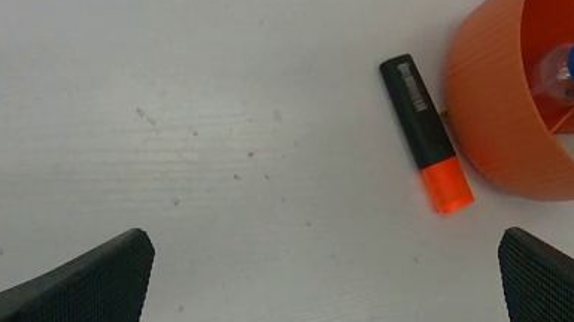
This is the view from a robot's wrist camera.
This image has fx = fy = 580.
What lateral offset do the fingertips have to make up to be aligned with the orange cap at 446,182? Report lengths in centimetres. No need to be exact.
7 right

Tool tip moves 30 cm along its heading. Still short of the orange cap at 446,182 afterwards? (Y/N)
N

